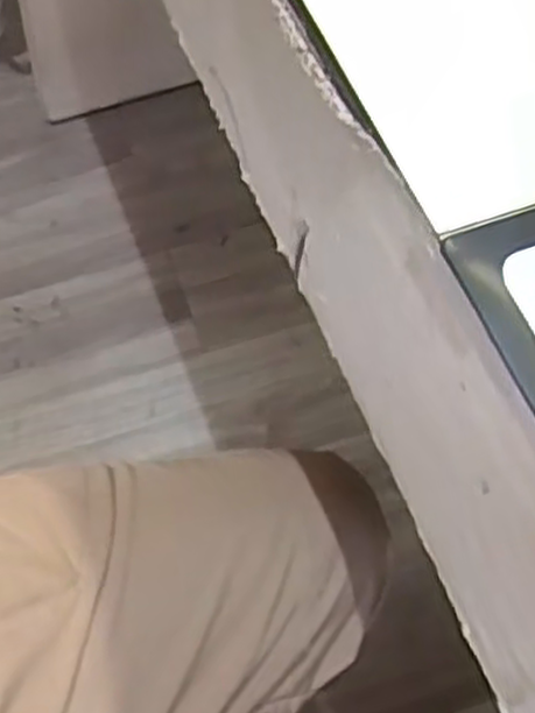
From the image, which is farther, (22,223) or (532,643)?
(22,223)

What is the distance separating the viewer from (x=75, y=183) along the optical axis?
45.17 inches

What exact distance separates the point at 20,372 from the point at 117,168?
0.317m

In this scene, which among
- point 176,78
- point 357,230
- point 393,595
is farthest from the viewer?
point 176,78

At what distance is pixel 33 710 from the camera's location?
0.378 m

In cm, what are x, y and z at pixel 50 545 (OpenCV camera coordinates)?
(-10.2, 8.9, 40.7)

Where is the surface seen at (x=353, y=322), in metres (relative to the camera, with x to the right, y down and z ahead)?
(0.029, -0.012, 0.314)

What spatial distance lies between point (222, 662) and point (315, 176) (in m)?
0.262

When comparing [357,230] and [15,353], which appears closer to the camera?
[357,230]

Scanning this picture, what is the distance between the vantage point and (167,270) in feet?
3.676

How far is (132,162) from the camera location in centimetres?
119.1

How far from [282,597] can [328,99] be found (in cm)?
28.6

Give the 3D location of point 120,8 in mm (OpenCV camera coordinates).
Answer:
(-185, -439, 1080)

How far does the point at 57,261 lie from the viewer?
111.0 centimetres

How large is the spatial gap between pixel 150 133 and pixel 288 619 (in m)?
0.880

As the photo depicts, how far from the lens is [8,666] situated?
14.83 inches

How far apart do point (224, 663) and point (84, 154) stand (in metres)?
0.867

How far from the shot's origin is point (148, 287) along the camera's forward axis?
1106 mm

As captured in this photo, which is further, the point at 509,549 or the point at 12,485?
the point at 12,485

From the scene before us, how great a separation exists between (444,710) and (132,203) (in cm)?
70.1

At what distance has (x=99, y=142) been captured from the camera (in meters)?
1.185

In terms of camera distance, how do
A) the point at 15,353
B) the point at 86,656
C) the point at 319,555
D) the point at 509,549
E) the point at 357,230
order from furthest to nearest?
the point at 15,353
the point at 319,555
the point at 86,656
the point at 357,230
the point at 509,549

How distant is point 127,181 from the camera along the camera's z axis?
1.172 meters
